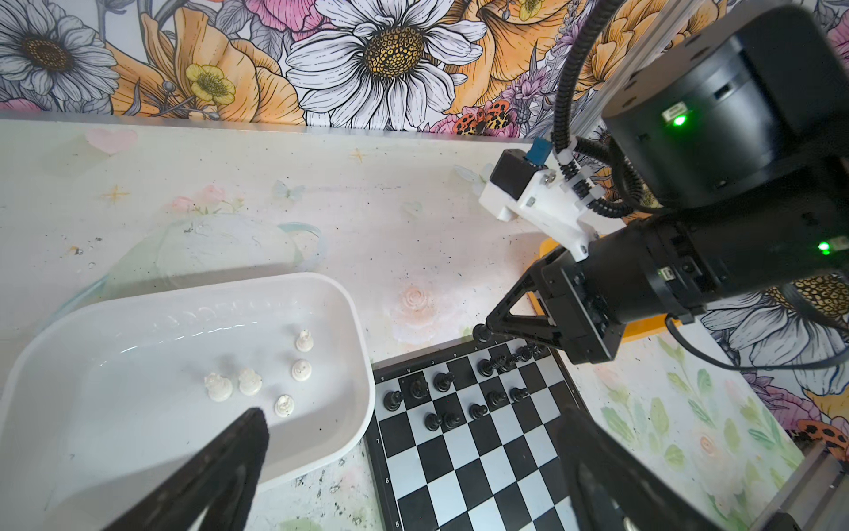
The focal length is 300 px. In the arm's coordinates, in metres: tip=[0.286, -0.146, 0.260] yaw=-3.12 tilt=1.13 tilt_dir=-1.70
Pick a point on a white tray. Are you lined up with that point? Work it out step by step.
White tray: pixel (137, 367)
Spot straight below the gripper: (335, 474)
Error right in the picture ≈ -0.191 m
Error up in the picture ≈ 0.076 m
Picture right, in the arm's axes = (cos(yaw), sin(yaw)) = (cos(-3.12), sin(-3.12)) = (-1.000, -0.022)
Picture up, in the arm's axes = (-sin(yaw), cos(yaw)) = (0.022, -1.000)
Move = error right × picture right + error up × picture up = -0.191 × (-1.000, -0.022) + 0.076 × (0.022, -1.000) = (0.193, -0.072) m
Goal = tip + move = (0.286, -0.146) + (0.193, -0.072) = (0.479, -0.218) m
Distance to move = √(0.193² + (-0.072)²) = 0.206 m
Lined up (within 0.02 m)? 0.206 ≥ 0.02, so no
